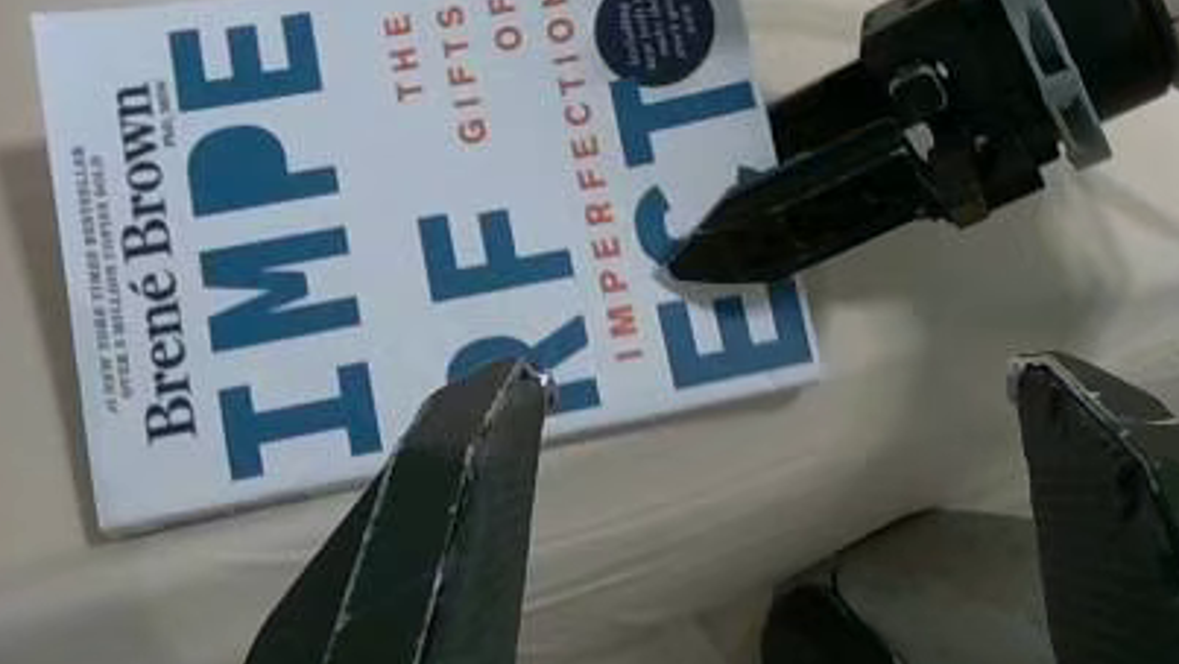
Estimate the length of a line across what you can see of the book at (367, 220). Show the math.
True span ≈ 18.5 cm
Edge pixels: (67, 277), (771, 145)
Apparent span = √((771 - 67)² + (277 - 145)²) = 716 px
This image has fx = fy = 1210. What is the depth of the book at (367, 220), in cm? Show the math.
Distance = focal length · true span / apparent span = 1210 · 18.5 / 716 = 31.3 cm
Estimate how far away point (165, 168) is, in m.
0.312
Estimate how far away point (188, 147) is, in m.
0.314
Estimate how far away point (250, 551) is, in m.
0.286
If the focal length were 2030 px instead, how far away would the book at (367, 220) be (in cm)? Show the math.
Distance = focal length · true span / apparent span = 2030 · 18.5 / 716 = 52.5 cm
